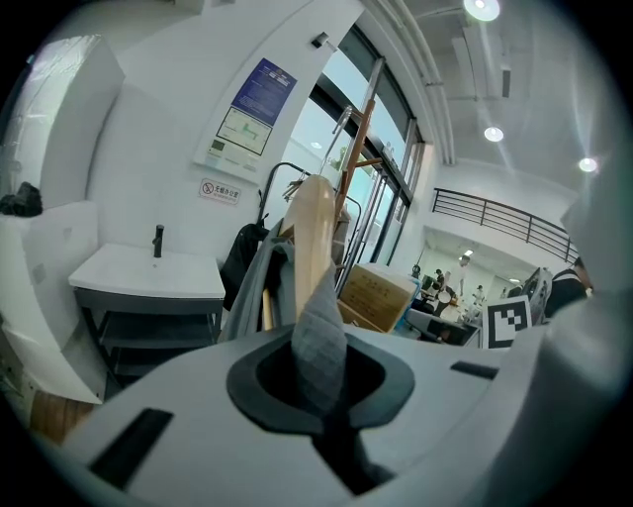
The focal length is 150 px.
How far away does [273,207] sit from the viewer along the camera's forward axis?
1263mm

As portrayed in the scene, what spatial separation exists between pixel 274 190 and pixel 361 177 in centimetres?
141.4

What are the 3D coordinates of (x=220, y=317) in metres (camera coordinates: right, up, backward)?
(-0.476, -0.333, -0.638)

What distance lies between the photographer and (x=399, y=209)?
10.771 feet

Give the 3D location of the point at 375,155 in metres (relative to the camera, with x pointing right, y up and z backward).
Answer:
(0.921, 1.454, -1.962)

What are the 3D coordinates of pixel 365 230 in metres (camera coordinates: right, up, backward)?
(0.858, 0.355, -2.451)

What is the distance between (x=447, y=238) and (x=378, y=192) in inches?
152.64

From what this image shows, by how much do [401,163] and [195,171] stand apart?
11.736 ft

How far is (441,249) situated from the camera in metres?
4.674

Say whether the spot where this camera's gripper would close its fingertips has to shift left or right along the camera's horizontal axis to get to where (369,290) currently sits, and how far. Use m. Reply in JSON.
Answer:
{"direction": "right", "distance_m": 0.306}

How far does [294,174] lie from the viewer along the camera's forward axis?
1.267 meters

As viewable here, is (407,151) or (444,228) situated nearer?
(407,151)

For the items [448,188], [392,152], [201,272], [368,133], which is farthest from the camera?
[448,188]

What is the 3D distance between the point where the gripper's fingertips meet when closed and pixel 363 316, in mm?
835

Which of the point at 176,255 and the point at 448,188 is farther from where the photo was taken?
the point at 448,188

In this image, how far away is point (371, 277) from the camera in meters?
0.821

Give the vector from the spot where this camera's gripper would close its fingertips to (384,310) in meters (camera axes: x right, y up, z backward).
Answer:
(0.376, -0.277, -0.642)

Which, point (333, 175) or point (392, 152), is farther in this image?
point (392, 152)

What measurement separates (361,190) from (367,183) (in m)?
0.179

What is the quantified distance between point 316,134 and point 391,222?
98.58 inches

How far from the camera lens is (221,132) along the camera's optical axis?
0.622 meters

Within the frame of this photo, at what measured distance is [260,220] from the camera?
96.8cm

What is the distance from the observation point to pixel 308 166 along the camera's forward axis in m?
1.438

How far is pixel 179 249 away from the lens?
2.394 feet

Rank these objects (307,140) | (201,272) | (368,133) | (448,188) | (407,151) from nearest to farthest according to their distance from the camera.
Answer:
(201,272)
(307,140)
(368,133)
(407,151)
(448,188)

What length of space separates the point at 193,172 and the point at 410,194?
13.784 ft

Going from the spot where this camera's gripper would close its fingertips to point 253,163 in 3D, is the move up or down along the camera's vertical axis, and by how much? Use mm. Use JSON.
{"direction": "up", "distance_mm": 598}
